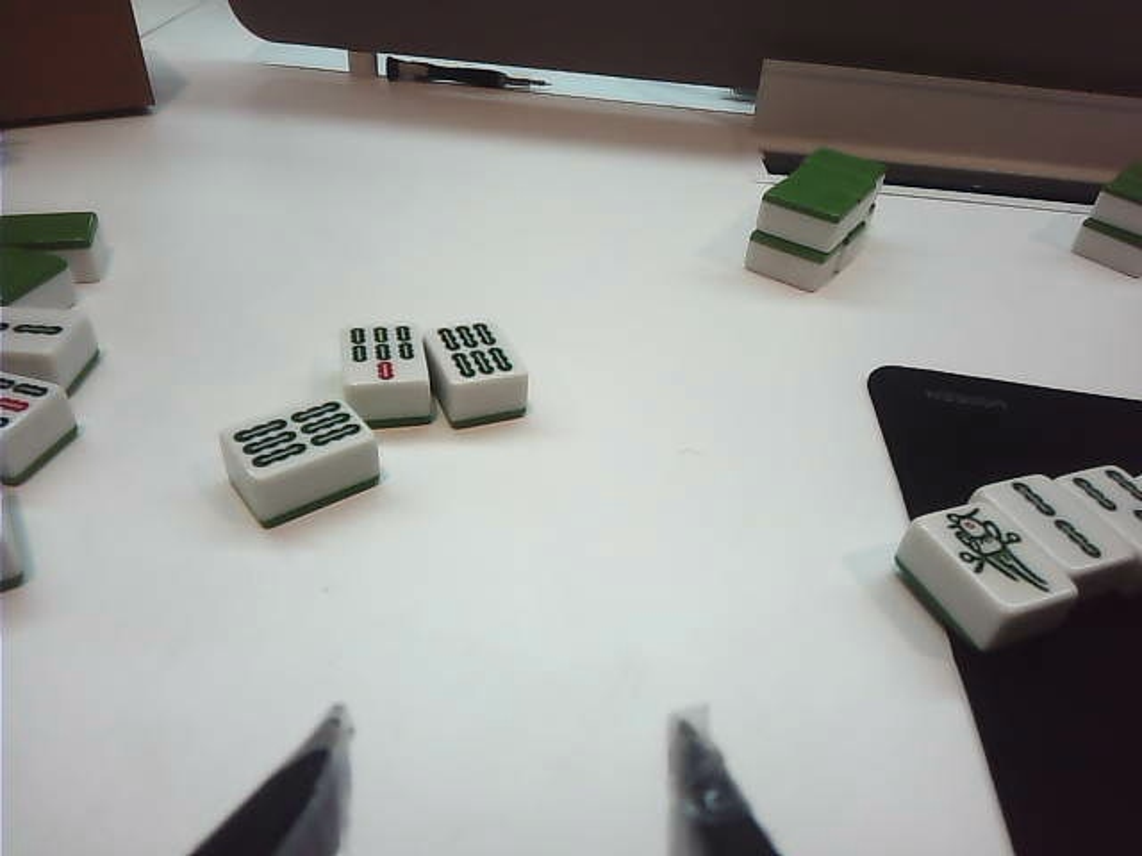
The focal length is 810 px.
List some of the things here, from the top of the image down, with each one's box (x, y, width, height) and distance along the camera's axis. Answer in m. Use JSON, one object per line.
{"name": "brown box", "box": [0, 0, 153, 127], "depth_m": 0.512}
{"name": "black screwdriver", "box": [385, 57, 163, 32], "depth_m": 0.674}
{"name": "white mahjong tile", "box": [757, 155, 126, 98], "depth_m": 0.433}
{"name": "white mahjong tile", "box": [0, 212, 109, 72], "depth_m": 0.369}
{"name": "white mahjong tile", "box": [837, 212, 36, 59], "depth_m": 0.471}
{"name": "white mahjong tile", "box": [744, 230, 98, 62], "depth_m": 0.448}
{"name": "white mahjong tile", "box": [0, 246, 77, 63], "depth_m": 0.344}
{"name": "white mahjong tile", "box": [0, 307, 98, 84], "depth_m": 0.305}
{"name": "white mahjong tile", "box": [425, 321, 103, 107], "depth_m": 0.313}
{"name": "white mahjong tile", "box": [341, 325, 91, 103], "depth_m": 0.308}
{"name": "black mouse pad", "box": [869, 367, 273, 489], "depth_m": 0.240}
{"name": "white mahjong tile", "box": [0, 373, 77, 112], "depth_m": 0.277}
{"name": "white mahjong tile", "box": [219, 399, 161, 129], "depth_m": 0.263}
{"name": "white mahjong tile", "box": [972, 474, 170, 122], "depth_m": 0.263}
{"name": "white mahjong tile", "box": [0, 492, 27, 100], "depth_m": 0.240}
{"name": "white mahjong tile", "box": [896, 503, 182, 146], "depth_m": 0.252}

